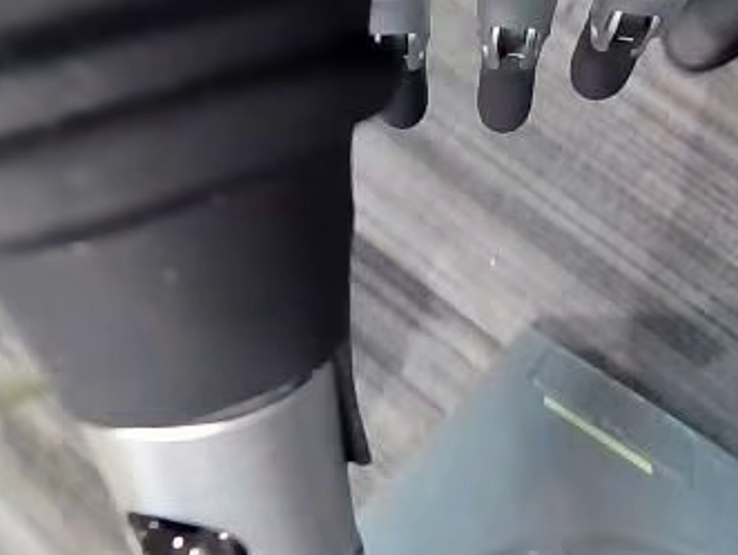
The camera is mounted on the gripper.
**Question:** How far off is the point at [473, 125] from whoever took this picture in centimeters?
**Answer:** 62.5

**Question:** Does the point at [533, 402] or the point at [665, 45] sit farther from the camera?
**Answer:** point at [665, 45]

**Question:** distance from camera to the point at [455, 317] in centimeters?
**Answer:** 67.9

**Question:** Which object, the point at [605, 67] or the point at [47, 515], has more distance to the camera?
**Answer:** point at [47, 515]

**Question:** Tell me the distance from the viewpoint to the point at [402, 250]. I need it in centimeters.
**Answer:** 68.5

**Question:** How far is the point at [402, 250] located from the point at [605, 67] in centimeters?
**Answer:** 51.7

